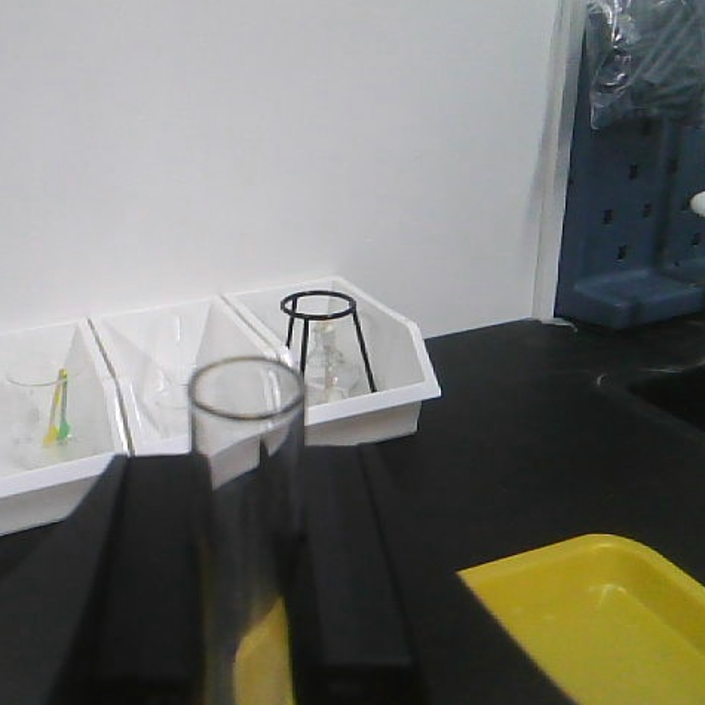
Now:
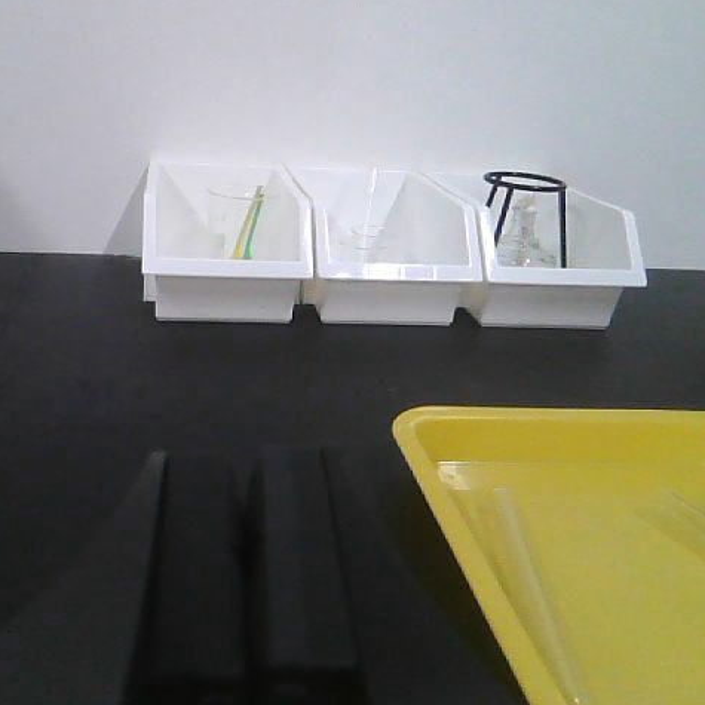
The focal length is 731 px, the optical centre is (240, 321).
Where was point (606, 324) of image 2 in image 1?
[414, 429]
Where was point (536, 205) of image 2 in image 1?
[333, 324]
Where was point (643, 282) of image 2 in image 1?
[437, 392]
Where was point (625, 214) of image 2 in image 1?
[410, 326]
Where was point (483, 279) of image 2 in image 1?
hidden
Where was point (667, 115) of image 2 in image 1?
[433, 201]
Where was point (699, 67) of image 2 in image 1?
[453, 155]
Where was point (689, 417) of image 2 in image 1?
[492, 573]
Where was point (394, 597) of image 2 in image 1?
on the gripper
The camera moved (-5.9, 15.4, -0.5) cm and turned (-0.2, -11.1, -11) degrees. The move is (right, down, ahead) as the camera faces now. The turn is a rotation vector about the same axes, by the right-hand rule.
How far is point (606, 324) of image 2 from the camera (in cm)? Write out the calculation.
Same point in image 1: (414, 429)
Lens distortion: small
With the camera's turn undone = (414, 429) rotated by (0.2, 11.1, 11) degrees = (546, 481)
Parallax in y = 481 - 324 = 157 px
Pixels from centre = 481 - 321 = 160 px
Depth = (focal length · move down - pixels from centre · move ahead) / parallax = (731 · 15.4 - 160 · (-0.5)) / 157 = (11257.4 - (-80)) / 157 = 11337.4 / 157 = 72.2 cm
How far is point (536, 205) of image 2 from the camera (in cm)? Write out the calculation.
Same point in image 1: (333, 324)
Lens distortion: small
With the camera's turn undone = (333, 324) rotated by (0.2, 11.1, 11) degrees = (479, 354)
Parallax in y = 354 - 205 = 149 px
Pixels from centre = 354 - 321 = 33 px
Depth = (focal length · move down - pixels from centre · move ahead) / parallax = (731 · 15.4 - 33 · (-0.5)) / 149 = (11257.4 - (-16.5)) / 149 = 11273.9 / 149 = 75.7 cm
